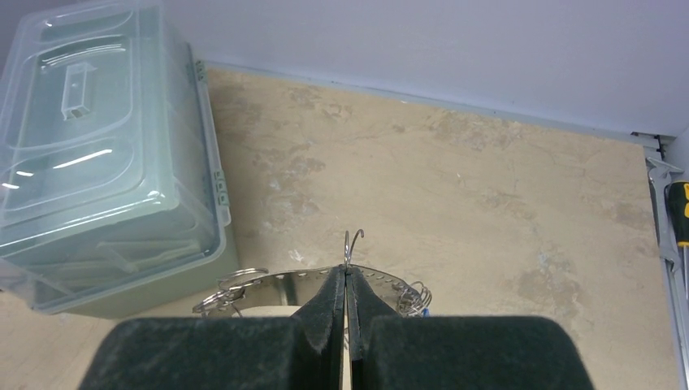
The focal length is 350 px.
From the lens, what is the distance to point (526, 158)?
58.1 centimetres

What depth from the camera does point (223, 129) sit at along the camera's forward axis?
64.9 cm

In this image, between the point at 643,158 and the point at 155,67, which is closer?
the point at 155,67

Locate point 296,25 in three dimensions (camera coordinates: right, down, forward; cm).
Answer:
(-10.1, -31.9, 64.2)

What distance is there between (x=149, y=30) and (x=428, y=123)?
17.65 inches

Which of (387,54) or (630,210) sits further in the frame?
(387,54)

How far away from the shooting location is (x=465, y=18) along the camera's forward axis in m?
0.54

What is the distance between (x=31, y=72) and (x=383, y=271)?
0.51m

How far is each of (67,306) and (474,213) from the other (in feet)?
1.72

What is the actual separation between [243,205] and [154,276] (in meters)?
0.20

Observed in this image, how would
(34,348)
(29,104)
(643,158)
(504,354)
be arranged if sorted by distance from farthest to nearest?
(643,158)
(34,348)
(29,104)
(504,354)

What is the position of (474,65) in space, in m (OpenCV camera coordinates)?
(0.212, -0.230, 0.601)

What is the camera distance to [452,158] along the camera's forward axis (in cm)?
58.8

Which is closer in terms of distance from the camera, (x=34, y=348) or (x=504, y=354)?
(x=504, y=354)

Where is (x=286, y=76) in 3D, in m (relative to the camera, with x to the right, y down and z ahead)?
(-0.132, -0.251, 0.718)

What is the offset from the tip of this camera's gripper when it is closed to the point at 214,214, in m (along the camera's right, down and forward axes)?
(-0.159, -0.009, 0.267)

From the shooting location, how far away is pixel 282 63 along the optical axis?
28.48 inches

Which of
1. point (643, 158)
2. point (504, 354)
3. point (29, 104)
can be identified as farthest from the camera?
point (643, 158)

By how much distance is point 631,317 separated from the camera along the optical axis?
0.45 m

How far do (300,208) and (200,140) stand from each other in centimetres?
17.5

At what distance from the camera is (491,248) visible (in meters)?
0.50

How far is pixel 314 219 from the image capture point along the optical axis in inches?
21.26

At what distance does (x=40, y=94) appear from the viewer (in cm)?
40.3

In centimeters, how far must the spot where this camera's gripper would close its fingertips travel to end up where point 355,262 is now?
35.8

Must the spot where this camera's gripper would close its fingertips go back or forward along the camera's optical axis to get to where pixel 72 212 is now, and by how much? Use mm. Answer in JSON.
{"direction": "forward", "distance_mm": 166}

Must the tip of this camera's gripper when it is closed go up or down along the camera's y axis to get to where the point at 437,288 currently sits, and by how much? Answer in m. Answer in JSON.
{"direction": "down", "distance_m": 0.094}

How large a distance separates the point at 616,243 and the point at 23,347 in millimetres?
823
